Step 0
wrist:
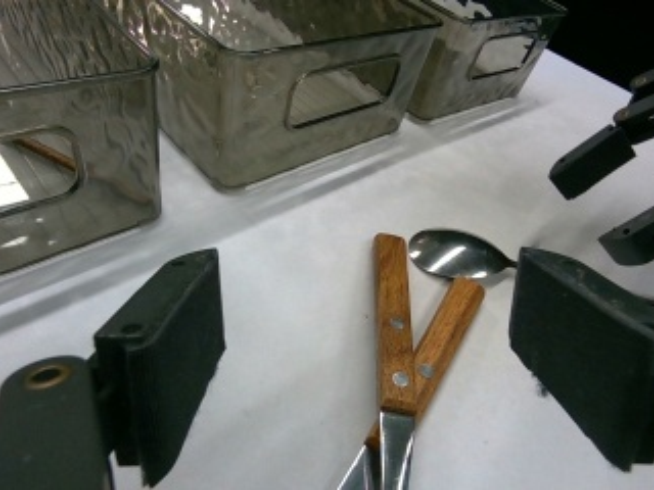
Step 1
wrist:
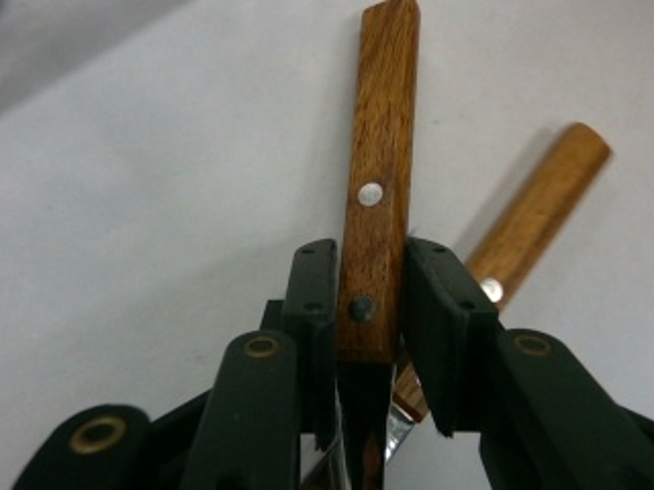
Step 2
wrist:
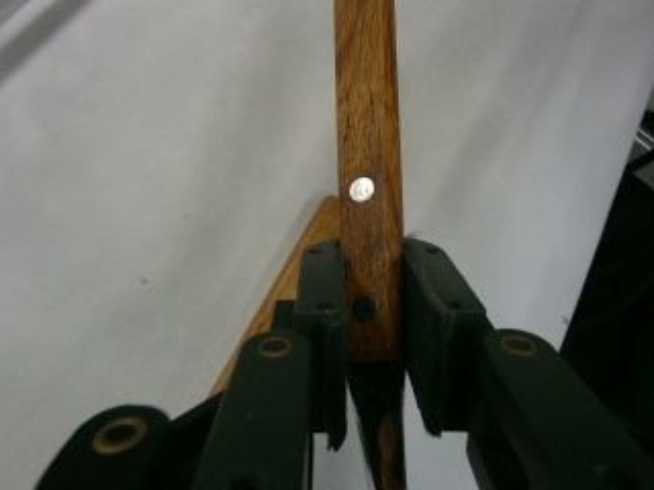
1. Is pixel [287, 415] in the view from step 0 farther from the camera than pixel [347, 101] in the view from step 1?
yes
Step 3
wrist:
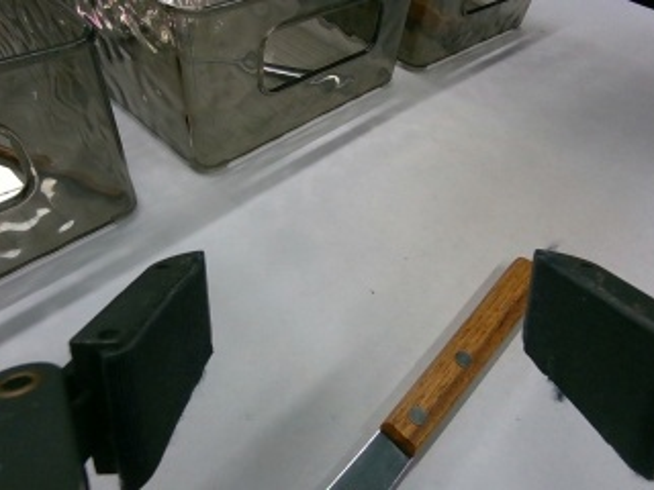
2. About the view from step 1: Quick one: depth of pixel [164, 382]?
about 0.101 m
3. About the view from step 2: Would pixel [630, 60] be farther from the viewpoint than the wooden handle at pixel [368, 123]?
yes
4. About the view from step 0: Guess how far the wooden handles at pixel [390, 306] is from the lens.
about 0.183 m
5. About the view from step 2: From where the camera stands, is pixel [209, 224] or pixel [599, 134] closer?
pixel [209, 224]
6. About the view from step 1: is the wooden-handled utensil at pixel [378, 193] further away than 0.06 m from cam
yes
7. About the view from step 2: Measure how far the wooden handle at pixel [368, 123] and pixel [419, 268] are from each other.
about 0.032 m
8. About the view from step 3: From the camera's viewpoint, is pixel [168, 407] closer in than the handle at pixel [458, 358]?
yes
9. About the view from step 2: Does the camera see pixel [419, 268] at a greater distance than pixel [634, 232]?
no
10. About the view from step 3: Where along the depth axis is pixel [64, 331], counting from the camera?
about 0.153 m
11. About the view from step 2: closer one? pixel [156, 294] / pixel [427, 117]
pixel [156, 294]
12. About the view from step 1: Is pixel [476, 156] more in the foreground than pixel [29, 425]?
no
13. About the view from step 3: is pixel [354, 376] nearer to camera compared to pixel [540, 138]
yes
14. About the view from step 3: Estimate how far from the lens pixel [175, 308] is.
about 0.077 m
